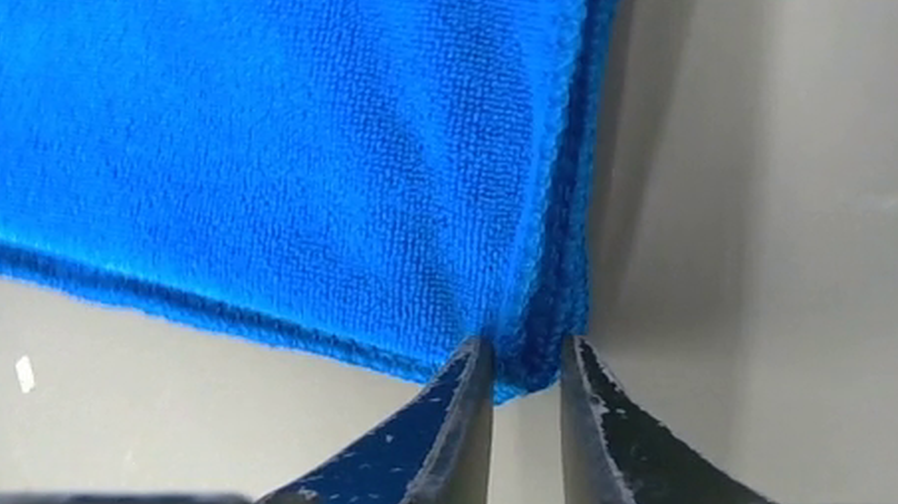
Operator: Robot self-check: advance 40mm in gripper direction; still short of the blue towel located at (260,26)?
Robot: Yes.
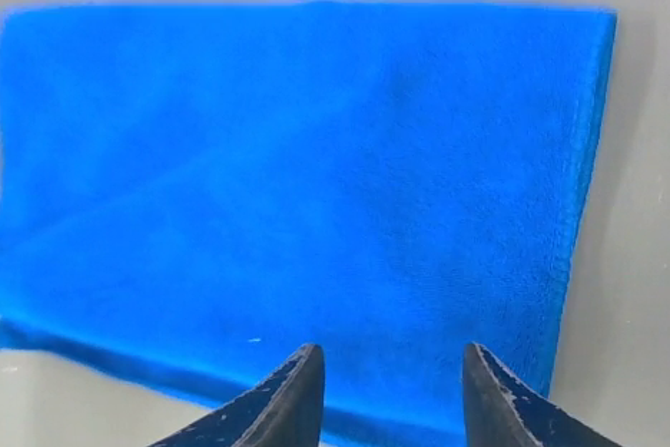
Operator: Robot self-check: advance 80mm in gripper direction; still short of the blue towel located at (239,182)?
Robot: Yes.
